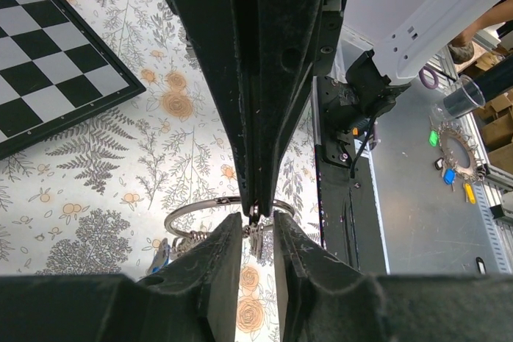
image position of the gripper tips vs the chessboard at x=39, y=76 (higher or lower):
lower
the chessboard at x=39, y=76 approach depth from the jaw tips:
22 centimeters
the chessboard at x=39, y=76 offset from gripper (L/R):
left by 24 centimeters
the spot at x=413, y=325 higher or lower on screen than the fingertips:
lower
